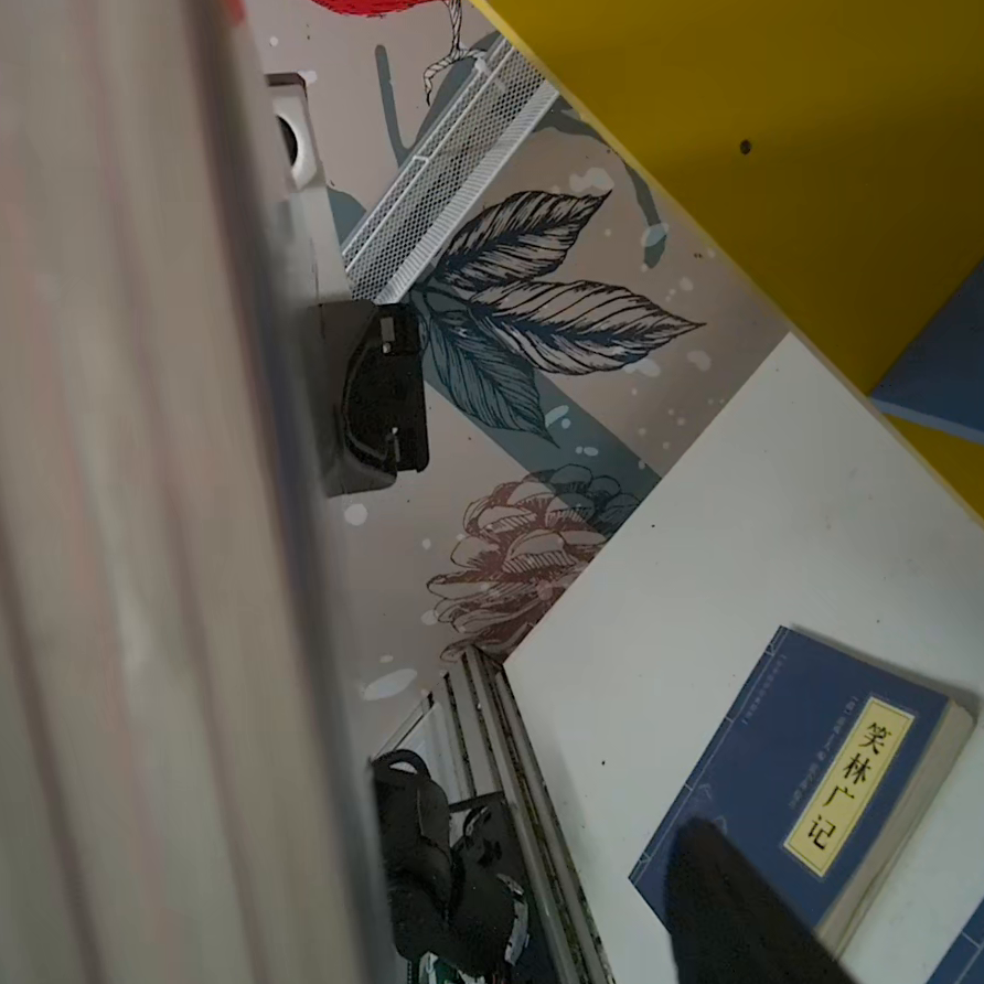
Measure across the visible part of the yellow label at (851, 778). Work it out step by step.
Real span ~ 9.3 cm
Edge pixels: (803, 863), (893, 706)
Span in pixels = sqrt((893 - 803)**2 + (863 - 706)**2) = 181 px
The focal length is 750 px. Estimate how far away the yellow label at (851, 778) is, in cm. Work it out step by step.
Depth = focal length * real span / span in pixels = 750 * 9.3 / 181 = 38.5 cm
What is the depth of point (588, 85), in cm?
31.8
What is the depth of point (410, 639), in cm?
83.7
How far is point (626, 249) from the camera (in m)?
0.749
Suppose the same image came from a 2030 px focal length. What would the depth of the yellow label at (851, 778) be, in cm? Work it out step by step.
Depth = focal length * real span / span in pixels = 2030 * 9.3 / 181 = 104.3 cm
